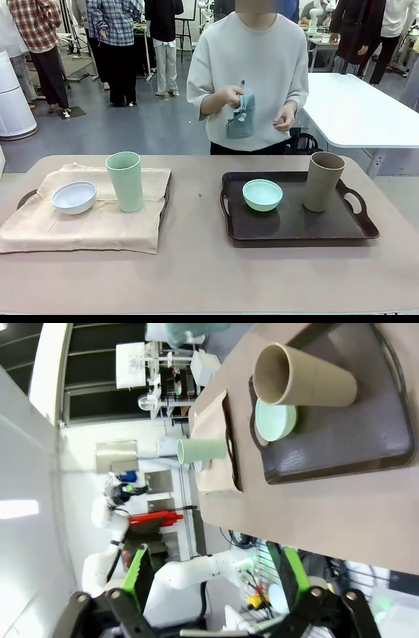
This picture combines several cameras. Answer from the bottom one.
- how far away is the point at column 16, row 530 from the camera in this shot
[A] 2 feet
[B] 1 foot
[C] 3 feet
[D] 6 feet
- [D]
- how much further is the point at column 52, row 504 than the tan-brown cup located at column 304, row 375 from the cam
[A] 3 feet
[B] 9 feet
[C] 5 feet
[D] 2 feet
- [B]
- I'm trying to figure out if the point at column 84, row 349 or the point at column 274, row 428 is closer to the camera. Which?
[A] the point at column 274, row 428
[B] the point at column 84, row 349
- [A]
